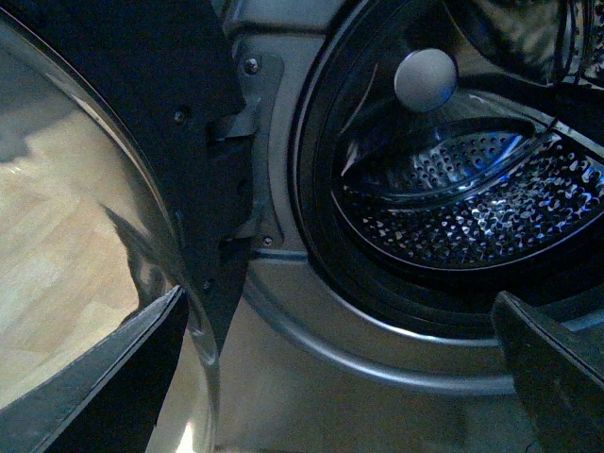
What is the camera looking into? It is looking into the open front of a washing machine or dryer with a perforated metal drum.
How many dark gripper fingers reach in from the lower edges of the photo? There are two gripper fingers.
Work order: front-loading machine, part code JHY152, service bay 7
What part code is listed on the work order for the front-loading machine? JHY152
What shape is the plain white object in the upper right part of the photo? Round, like a ball
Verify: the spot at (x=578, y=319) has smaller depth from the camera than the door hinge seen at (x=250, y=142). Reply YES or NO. NO
